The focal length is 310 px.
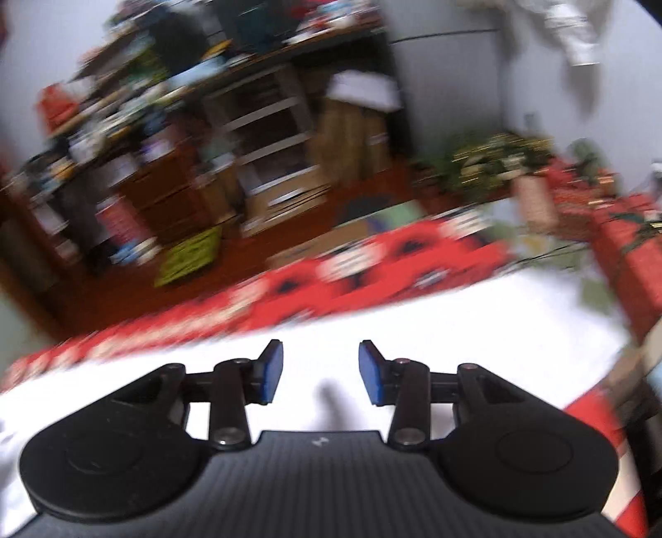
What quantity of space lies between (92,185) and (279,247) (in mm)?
1717

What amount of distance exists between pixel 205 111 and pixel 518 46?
158.1cm

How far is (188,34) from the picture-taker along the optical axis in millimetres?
963

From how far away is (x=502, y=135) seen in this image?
108.1 centimetres

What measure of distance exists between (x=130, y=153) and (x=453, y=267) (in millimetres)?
1788

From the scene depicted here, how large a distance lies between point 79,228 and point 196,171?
1.204 metres

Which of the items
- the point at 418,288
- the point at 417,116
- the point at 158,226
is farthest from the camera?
the point at 158,226

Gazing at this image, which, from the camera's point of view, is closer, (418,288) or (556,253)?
(418,288)

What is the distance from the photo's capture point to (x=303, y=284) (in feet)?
0.955

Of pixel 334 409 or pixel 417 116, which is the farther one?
pixel 417 116

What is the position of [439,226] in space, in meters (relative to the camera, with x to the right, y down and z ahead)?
(0.118, -0.048, 0.286)

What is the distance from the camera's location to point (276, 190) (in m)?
1.529

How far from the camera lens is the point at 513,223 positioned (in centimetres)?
89.8

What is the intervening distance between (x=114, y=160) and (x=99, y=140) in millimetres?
160

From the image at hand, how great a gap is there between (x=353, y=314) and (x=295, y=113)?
152.7 cm

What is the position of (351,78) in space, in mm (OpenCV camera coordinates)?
(131, -821, 1099)

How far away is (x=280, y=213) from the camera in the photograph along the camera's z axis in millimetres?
1421

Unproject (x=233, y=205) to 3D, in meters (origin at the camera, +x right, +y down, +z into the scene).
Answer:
(-0.431, -0.342, 1.461)

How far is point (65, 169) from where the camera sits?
1.334 meters

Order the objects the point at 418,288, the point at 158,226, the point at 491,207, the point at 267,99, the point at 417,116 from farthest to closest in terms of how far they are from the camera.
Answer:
the point at 158,226 > the point at 267,99 > the point at 417,116 > the point at 491,207 > the point at 418,288

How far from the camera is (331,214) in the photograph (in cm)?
130.4

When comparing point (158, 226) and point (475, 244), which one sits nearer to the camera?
point (475, 244)

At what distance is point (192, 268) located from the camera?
1.277 m
